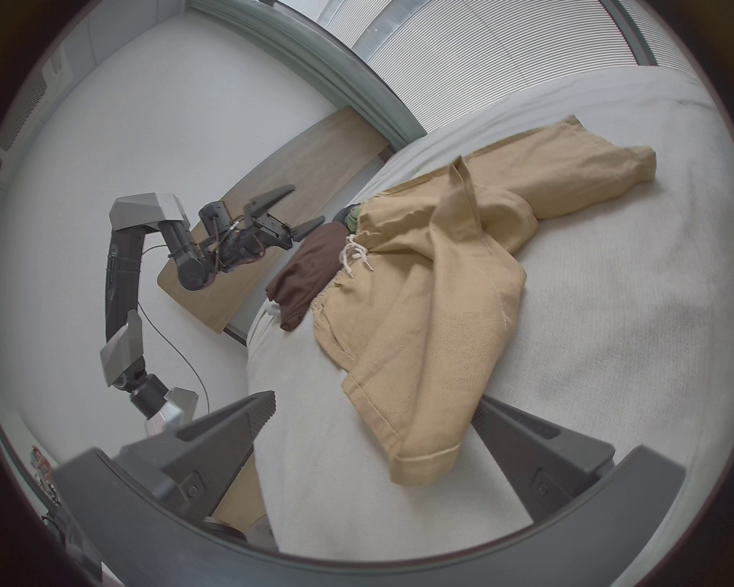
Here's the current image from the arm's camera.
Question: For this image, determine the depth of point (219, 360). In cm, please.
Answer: 80.2 centimeters

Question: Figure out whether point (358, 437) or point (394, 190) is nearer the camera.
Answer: point (358, 437)

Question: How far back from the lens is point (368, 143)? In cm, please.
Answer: 108.3 centimeters

